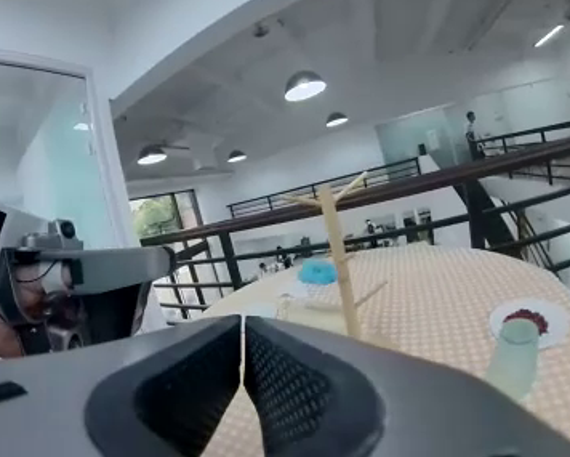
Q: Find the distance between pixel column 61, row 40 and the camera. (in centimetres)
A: 100.6
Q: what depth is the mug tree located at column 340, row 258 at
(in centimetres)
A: 39.0
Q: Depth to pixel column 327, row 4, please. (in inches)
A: 110.6
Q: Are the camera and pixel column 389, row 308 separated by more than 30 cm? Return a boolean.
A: True
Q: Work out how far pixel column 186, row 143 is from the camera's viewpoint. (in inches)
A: 180.0
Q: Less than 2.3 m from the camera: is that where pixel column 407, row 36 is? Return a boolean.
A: False
